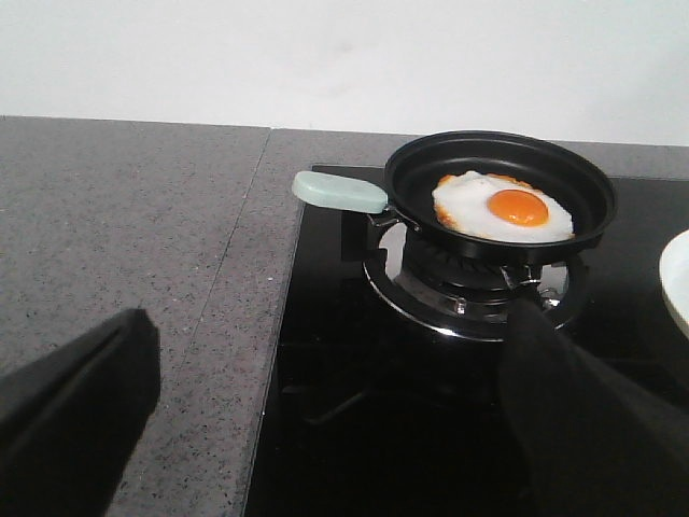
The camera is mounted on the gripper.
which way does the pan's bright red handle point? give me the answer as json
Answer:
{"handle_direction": "left", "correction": "the handle is pale green, not bright red"}
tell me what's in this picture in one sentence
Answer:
a frying pan with a fried egg in it sits on a stove burner, with a speckled countertop to the left and part of a white dish at the right edge.
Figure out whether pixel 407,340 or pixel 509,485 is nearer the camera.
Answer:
pixel 509,485
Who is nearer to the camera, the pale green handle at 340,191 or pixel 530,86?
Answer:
the pale green handle at 340,191
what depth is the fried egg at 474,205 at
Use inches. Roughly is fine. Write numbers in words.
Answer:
fifteen inches
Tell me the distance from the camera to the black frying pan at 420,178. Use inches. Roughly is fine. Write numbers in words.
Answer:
seventeen inches
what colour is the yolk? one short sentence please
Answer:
the yolk is orange.
